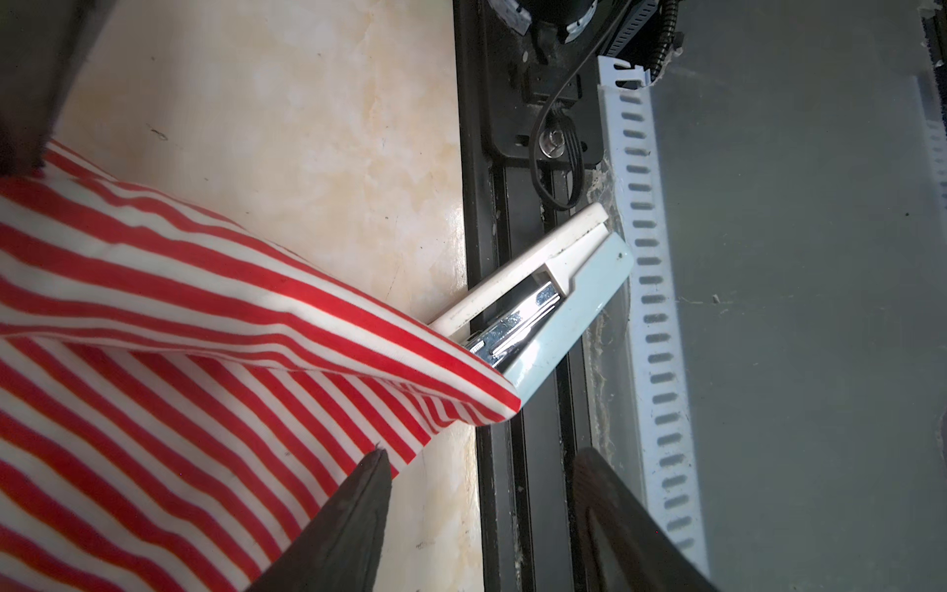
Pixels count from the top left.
> How far would the fingers have to move in a straight line to touch the stapler at column 543, row 297? Measure in cm.
8.2
